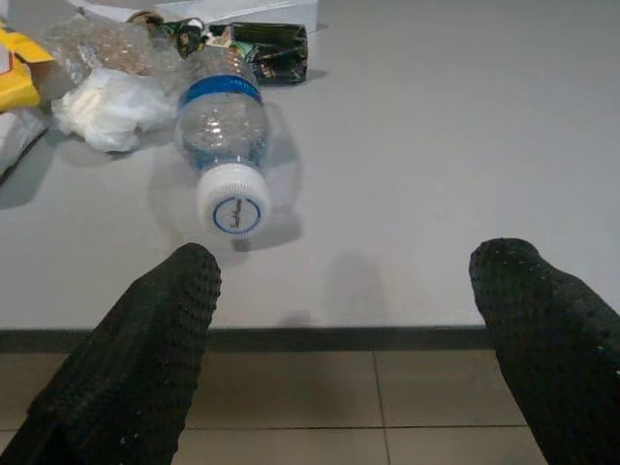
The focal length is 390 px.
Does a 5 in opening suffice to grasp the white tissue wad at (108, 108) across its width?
yes
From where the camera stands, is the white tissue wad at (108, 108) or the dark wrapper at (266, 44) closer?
white tissue wad
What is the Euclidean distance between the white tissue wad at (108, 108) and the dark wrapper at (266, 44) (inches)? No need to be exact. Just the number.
5
